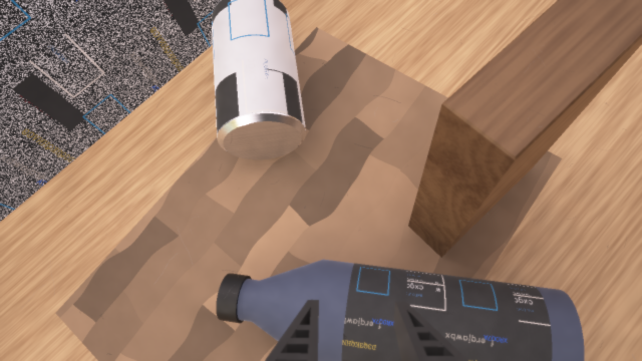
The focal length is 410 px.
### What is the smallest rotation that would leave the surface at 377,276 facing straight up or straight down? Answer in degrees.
46

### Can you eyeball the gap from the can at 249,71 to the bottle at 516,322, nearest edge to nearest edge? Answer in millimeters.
93

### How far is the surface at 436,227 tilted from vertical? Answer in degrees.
0

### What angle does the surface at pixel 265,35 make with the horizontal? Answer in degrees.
28

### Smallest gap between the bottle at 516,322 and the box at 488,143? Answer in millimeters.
18

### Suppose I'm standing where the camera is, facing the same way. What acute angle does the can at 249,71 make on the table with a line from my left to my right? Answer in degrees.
82

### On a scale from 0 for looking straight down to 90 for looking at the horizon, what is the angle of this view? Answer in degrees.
23

